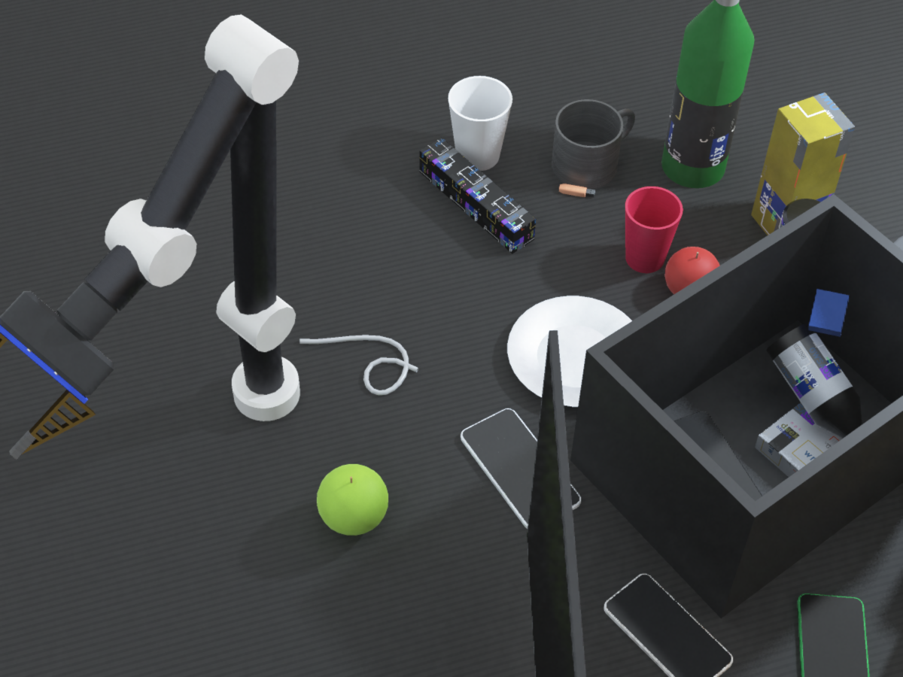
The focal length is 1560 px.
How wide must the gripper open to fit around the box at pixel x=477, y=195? 0.06 m
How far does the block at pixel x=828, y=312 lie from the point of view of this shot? 1.82 m
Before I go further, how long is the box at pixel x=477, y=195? 0.20 m
